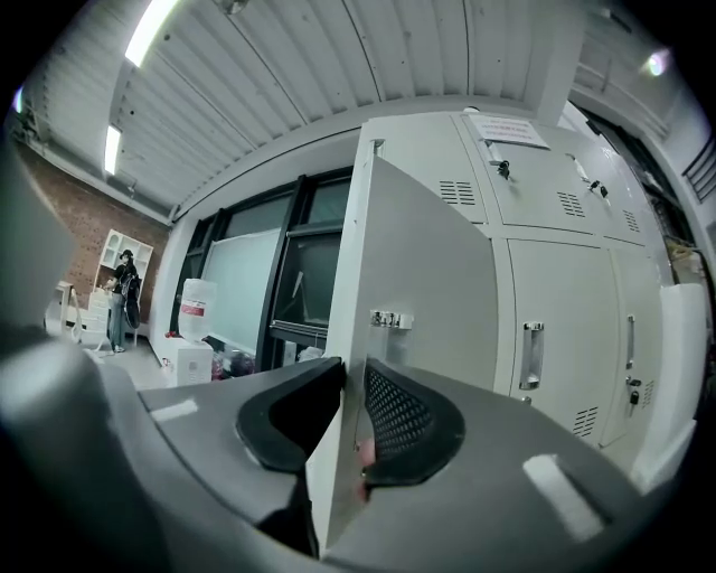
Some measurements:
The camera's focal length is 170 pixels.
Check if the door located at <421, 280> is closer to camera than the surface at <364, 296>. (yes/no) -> No
